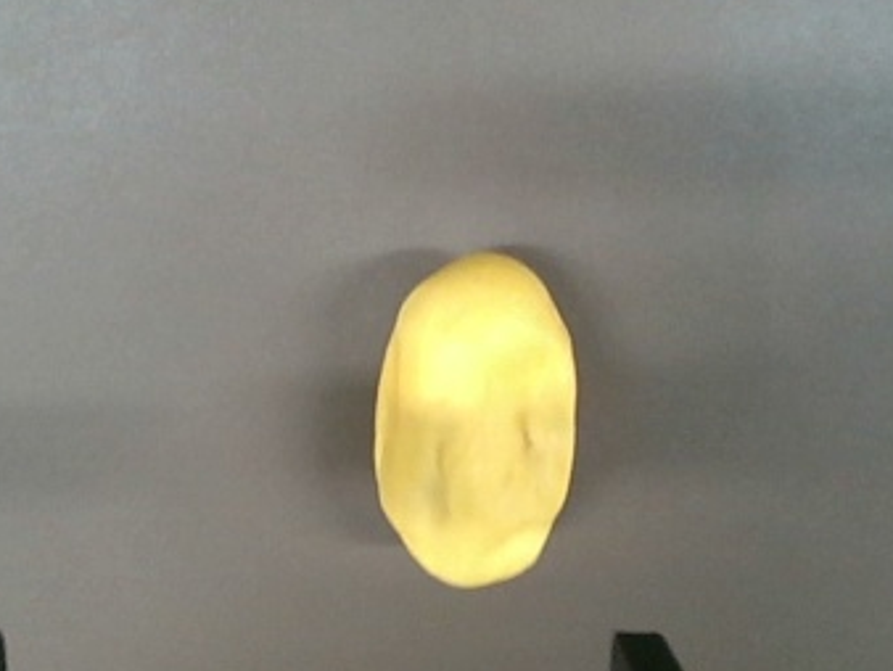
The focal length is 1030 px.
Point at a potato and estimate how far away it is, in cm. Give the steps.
Pixel: (476, 418)
Edge pixels: (475, 254), (475, 585)
Size in the image = 585 − 254 = 331 px
Actual size ≈ 8.8 cm
Distance from the camera = focal length × actual size ÷ size in the image = 1030 × 8.8 ÷ 331 = 27.4 cm
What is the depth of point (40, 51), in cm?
29.6
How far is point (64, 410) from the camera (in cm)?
31.7
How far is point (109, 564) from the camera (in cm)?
32.7
